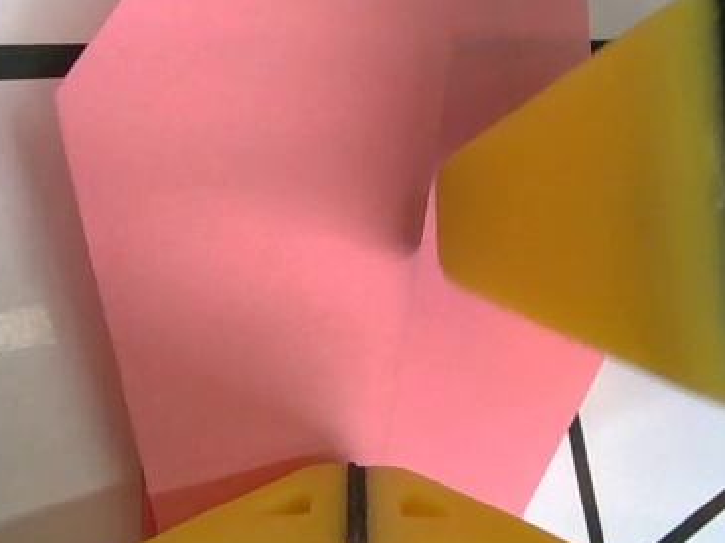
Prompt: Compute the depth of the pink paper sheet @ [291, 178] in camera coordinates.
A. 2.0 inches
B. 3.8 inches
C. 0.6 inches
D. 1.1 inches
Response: B

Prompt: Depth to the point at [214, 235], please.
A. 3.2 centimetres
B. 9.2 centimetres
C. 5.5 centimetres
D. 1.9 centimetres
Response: B

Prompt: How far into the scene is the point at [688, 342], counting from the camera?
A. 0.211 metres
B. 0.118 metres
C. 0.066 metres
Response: C

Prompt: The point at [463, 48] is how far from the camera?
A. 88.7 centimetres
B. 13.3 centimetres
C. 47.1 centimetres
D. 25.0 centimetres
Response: B

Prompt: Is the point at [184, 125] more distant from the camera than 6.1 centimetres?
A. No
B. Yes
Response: B

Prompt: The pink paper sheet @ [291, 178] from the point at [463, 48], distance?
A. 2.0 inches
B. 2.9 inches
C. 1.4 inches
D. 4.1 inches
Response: A

